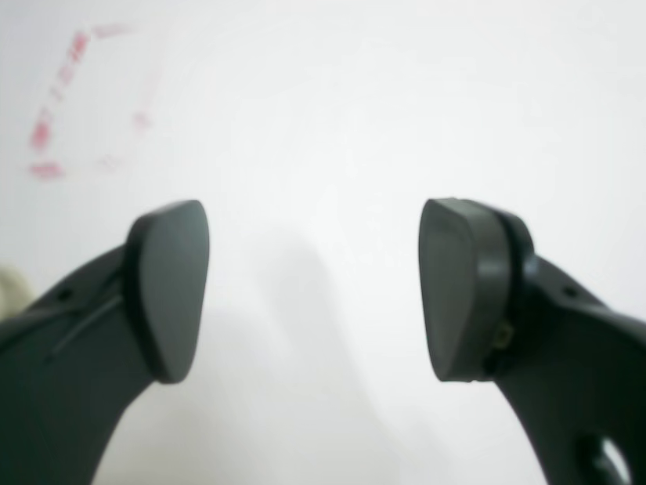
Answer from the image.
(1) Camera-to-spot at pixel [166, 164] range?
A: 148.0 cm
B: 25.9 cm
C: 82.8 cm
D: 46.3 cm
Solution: B: 25.9 cm
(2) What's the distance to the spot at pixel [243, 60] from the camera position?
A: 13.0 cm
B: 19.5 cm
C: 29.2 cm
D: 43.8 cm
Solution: C: 29.2 cm
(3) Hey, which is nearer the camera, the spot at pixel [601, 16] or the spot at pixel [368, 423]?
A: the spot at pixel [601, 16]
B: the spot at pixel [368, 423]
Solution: B: the spot at pixel [368, 423]
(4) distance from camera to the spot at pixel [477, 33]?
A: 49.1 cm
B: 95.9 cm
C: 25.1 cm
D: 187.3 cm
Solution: C: 25.1 cm
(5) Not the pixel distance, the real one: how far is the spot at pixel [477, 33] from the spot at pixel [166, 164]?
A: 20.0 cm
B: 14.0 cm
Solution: A: 20.0 cm
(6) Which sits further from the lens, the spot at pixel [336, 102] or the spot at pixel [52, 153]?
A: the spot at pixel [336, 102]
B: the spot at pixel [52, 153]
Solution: B: the spot at pixel [52, 153]
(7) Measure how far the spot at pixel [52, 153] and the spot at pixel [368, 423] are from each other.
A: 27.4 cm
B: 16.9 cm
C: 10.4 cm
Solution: A: 27.4 cm
